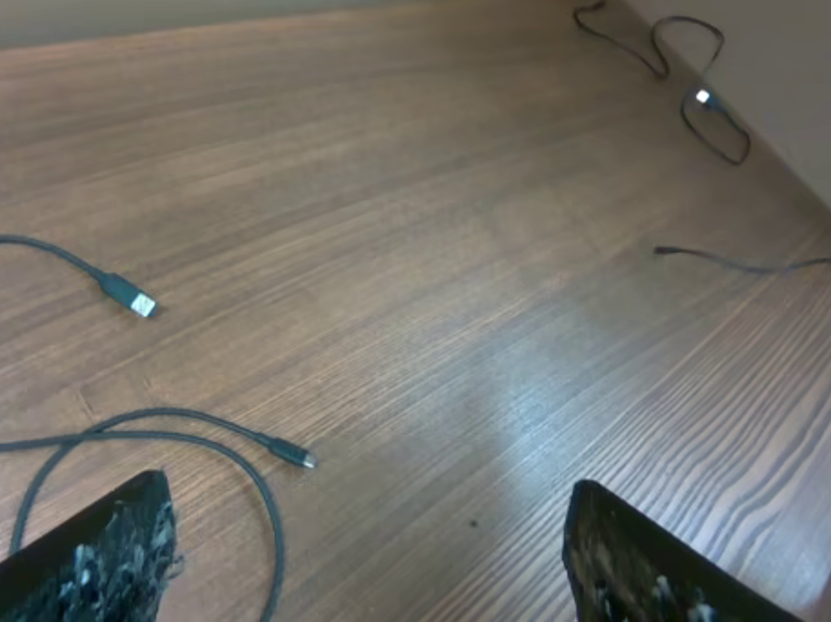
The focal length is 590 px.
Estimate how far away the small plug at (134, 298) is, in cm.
40.6
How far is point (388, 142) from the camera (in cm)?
56.3
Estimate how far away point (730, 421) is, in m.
0.55
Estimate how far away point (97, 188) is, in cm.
42.5
